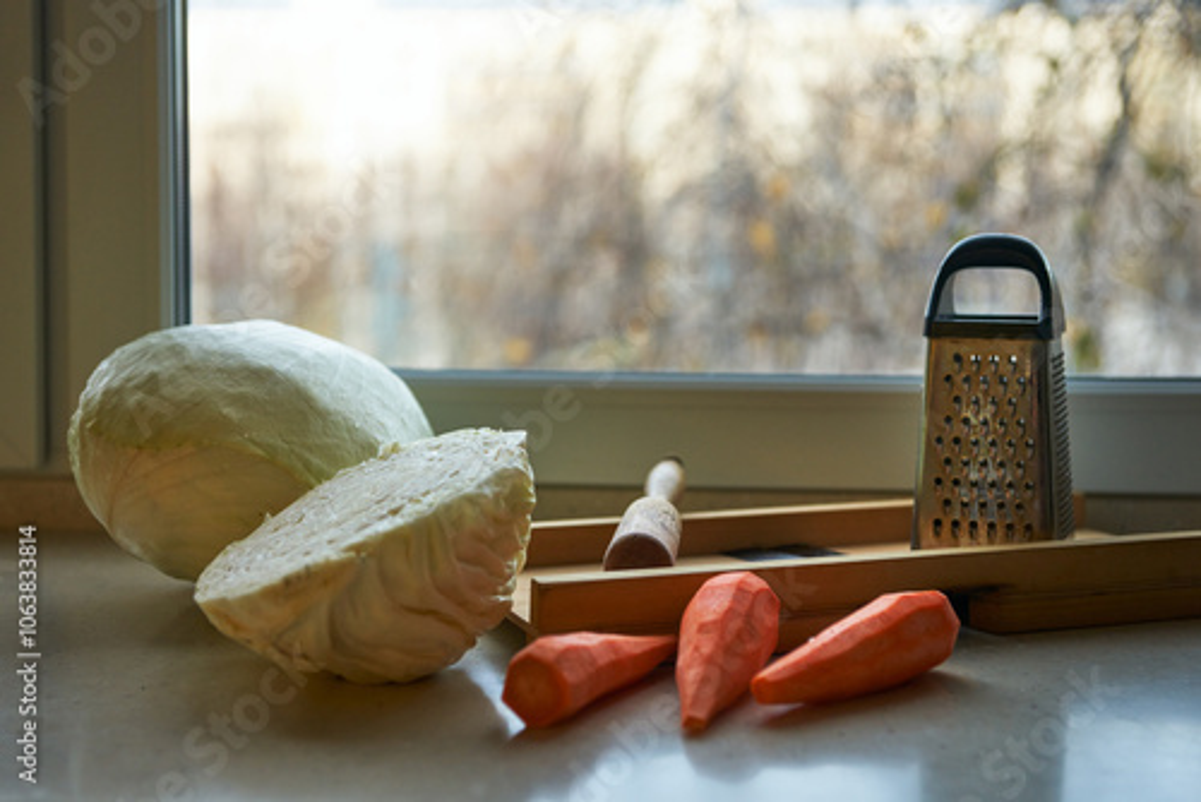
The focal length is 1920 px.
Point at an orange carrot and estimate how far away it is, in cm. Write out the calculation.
Pixel: (865, 651)
Edge pixels: (755, 695), (954, 615)
Apparent size = √((954 - 755)² + (695 - 615)²) = 214 px
Actual size ≈ 12.5 cm
Depth = focal length × actual size / apparent size = 1920 × 12.5 / 214 = 112.1 cm
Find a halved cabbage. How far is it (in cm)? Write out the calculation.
Pixel: (383, 563)
Edge pixels: (226, 635), (532, 491)
Apparent size = √((532 - 226)² + (635 - 491)²) = 338 px
Actual size ≈ 19.4 cm
Depth = focal length × actual size / apparent size = 1920 × 19.4 / 338 = 110.2 cm
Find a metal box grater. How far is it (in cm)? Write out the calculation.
Pixel: (993, 411)
Edge pixels: (990, 543), (998, 236)
Apparent size = √((998 - 990)² + (543 - 236)²) = 307 px
Actual size ≈ 21.1 cm
Depth = focal length × actual size / apparent size = 1920 × 21.1 / 307 = 132.0 cm
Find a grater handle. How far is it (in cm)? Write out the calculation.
Pixel: (990, 260)
Edge pixels: (935, 277), (1058, 286)
Apparent size = √((1058 - 935)² + (286 - 277)²) = 123 px
Actual size ≈ 8.5 cm
Depth = focal length × actual size / apparent size = 1920 × 8.5 / 123 = 132.7 cm
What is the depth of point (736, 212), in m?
1.566
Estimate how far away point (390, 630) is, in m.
1.105
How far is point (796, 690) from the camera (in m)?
1.093
